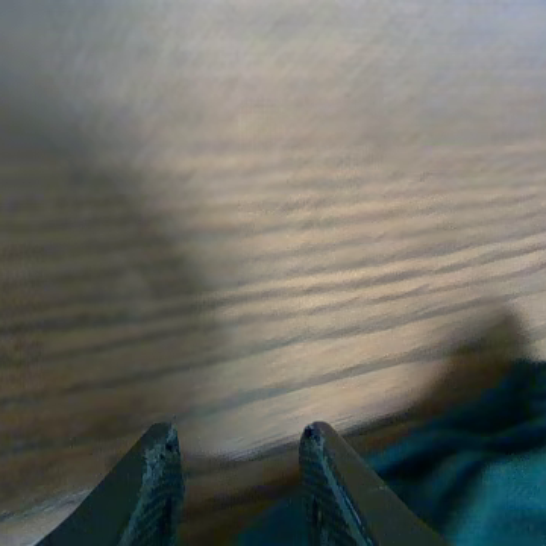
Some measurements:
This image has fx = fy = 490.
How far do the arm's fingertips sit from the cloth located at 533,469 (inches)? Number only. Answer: 3.6
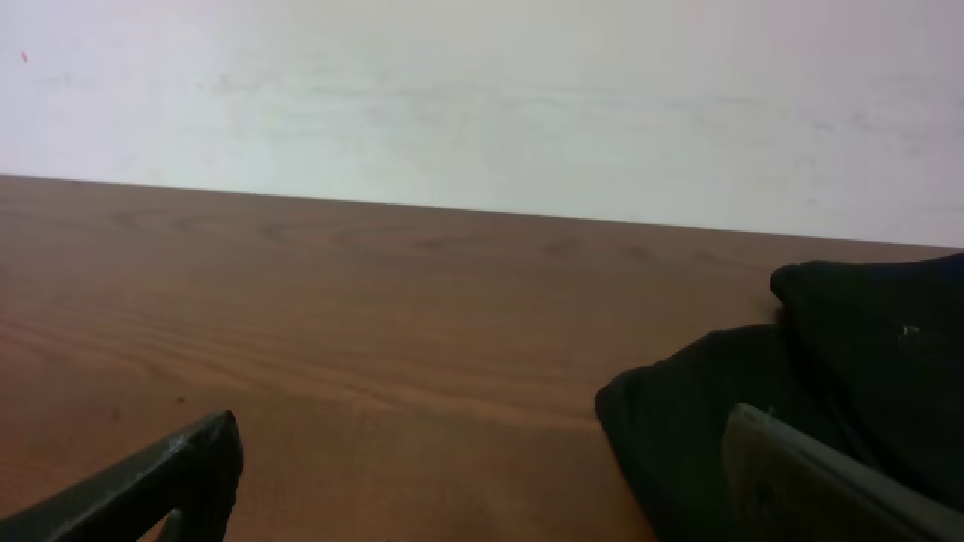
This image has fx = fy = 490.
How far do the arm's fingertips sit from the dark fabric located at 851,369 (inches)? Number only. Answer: 13.6
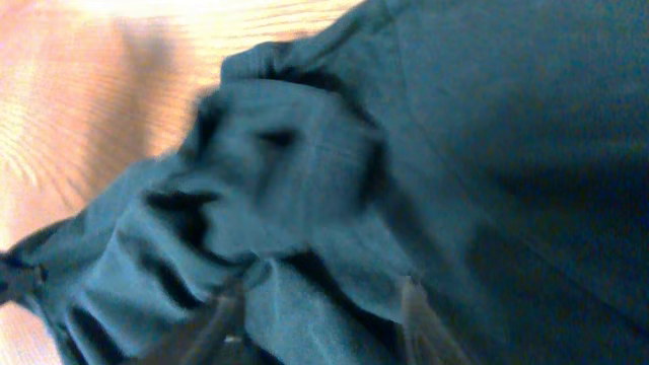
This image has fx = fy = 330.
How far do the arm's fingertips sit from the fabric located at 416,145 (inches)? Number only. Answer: 2.8
